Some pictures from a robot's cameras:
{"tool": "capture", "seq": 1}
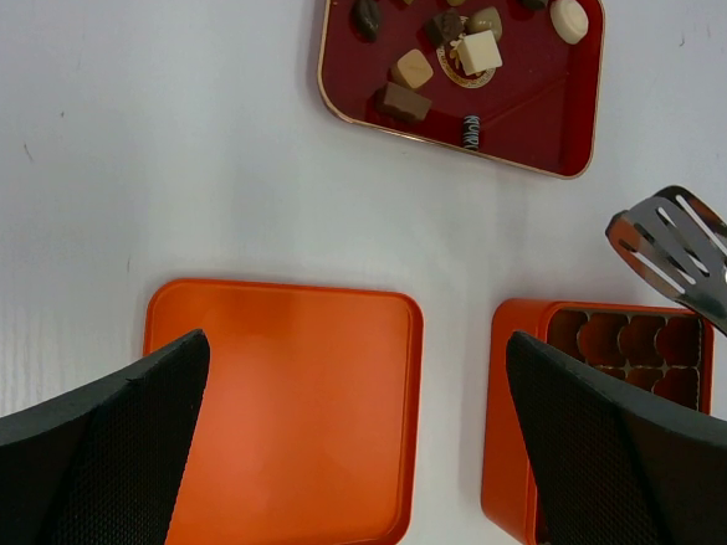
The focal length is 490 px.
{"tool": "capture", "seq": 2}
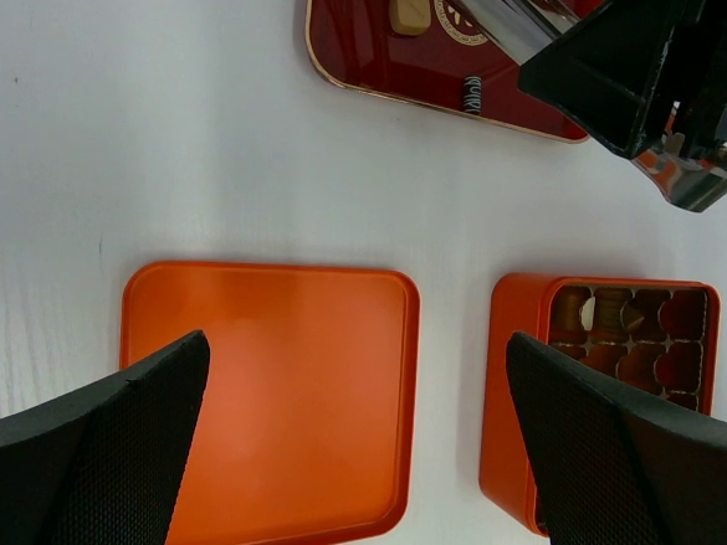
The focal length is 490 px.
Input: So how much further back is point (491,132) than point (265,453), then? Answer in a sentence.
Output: The depth gap between point (265,453) and the farther point (491,132) is 56 mm.
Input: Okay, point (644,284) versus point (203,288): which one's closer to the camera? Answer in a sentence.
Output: Of point (644,284) and point (203,288), the one in front from the camera's view is point (203,288).
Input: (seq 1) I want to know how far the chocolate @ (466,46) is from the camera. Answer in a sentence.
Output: Along the camera's viewing axis, the chocolate @ (466,46) is 362 mm out.
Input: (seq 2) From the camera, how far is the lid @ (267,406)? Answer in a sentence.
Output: The camera is separated from the lid @ (267,406) by 308 mm.
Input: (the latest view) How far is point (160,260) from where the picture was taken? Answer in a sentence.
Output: The camera is separated from point (160,260) by 281 mm.
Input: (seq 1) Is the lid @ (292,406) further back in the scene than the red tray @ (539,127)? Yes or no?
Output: no
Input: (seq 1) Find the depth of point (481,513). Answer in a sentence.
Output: From the look of it, point (481,513) is 381 mm from the camera.
